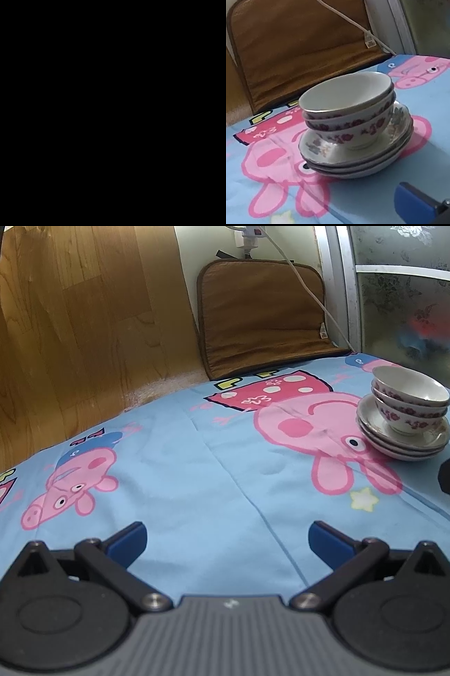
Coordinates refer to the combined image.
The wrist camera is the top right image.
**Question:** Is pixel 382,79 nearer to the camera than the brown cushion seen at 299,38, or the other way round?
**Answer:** pixel 382,79

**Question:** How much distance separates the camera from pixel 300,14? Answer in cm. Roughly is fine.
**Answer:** 67 centimetres

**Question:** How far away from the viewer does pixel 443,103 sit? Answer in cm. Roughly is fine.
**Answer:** 34 centimetres

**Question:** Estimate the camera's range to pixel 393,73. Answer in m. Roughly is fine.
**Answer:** 0.52 metres

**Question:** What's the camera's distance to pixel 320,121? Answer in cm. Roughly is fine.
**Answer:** 24 centimetres

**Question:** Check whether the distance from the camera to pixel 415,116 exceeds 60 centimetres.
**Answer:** nope

